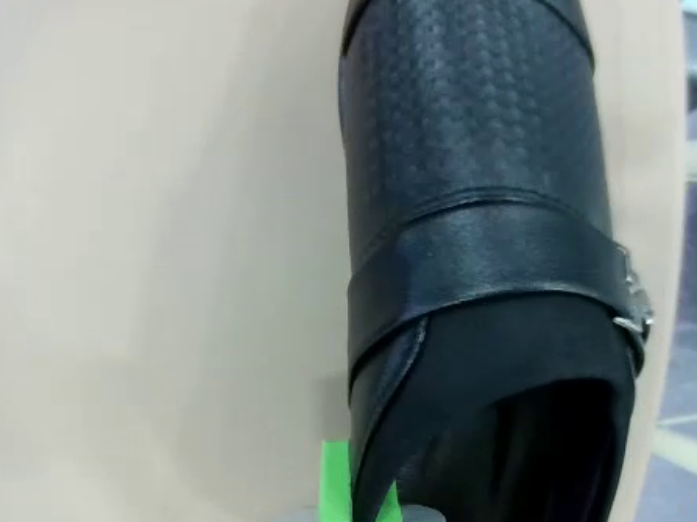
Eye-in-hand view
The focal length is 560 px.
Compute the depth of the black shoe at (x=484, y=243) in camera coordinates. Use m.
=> 0.110 m.
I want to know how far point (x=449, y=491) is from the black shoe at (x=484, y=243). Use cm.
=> The distance is about 7.7 cm.
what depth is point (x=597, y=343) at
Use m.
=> Roughly 0.103 m.
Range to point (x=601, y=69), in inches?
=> About 7.7 in from the camera.
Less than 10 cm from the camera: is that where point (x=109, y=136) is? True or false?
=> False.
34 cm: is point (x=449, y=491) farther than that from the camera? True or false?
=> False.
